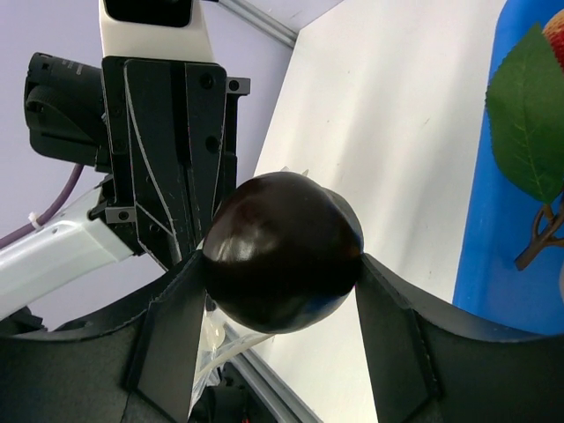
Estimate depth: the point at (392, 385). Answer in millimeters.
about 96 mm

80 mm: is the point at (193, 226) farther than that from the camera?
yes

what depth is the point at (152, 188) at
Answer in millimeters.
about 194 mm

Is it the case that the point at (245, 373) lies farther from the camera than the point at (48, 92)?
yes

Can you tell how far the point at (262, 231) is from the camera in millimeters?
about 120 mm

